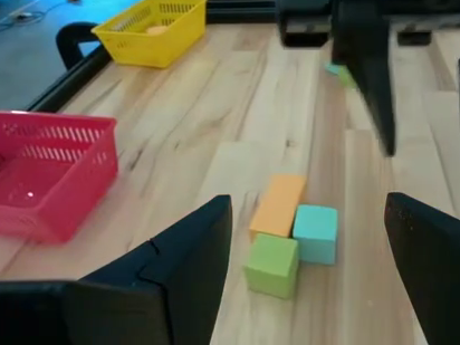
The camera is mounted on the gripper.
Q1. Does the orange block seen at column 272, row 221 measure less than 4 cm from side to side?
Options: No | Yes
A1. Yes

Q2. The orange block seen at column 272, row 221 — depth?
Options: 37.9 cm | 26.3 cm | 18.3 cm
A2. 26.3 cm

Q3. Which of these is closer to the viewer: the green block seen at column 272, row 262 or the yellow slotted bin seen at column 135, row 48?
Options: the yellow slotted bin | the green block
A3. the green block

